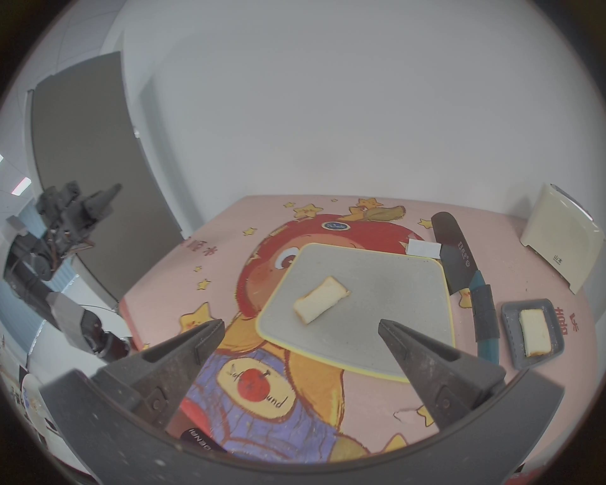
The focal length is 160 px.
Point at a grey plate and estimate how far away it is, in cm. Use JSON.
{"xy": [402, 288], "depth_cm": 21.2}
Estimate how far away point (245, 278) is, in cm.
28.8
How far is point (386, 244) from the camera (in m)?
0.296
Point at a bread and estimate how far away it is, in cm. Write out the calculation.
Location: (325, 297)
Opposite edges: (297, 314), (341, 283)
Apparent size = √((341 − 297)² + (314 − 283)²) = 54 px
True size ≈ 7.6 cm
Distance from the camera = focal length × true size ÷ apparent size = 160 × 7.6 ÷ 54 = 22.5 cm
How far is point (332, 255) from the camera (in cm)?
29.5
